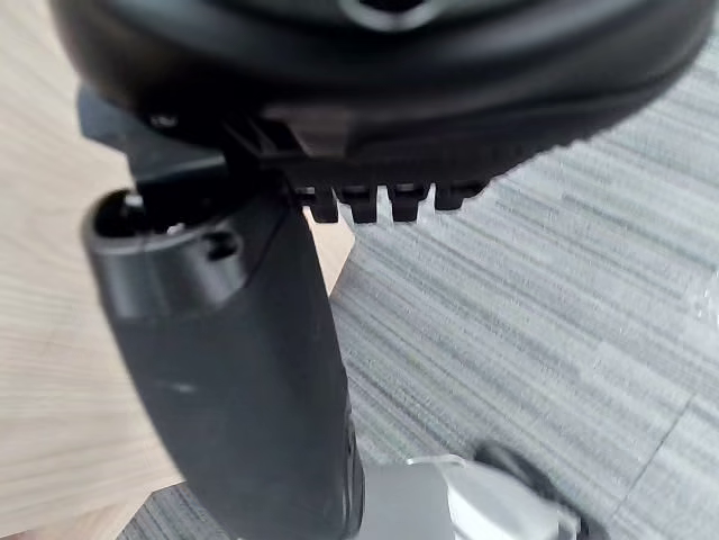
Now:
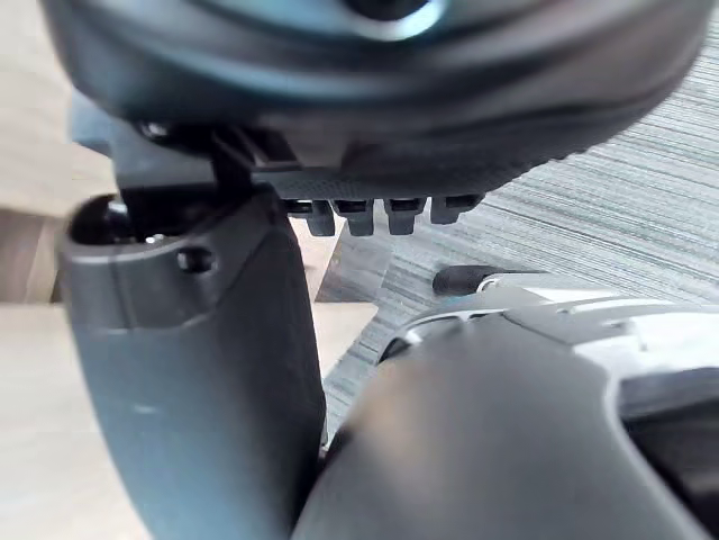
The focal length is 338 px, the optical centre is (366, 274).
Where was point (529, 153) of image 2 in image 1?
on the gripper
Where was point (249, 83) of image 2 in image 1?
moved
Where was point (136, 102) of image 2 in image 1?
on the gripper
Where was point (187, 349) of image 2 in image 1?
moved
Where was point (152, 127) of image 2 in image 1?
moved
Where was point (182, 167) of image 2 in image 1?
moved
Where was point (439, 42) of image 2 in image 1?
on the gripper
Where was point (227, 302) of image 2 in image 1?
on the gripper
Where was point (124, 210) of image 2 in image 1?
on the gripper
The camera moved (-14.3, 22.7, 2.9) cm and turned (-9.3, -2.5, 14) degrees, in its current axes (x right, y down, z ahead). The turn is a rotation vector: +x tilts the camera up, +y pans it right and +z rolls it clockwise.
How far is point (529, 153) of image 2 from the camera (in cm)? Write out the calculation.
In image 1: it moves with the camera, so can't triangulate
Depth ≈ 5.8 cm
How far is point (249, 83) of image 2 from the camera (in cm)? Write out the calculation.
In image 1: it moved, so can't triangulate
Depth ≈ 4.1 cm
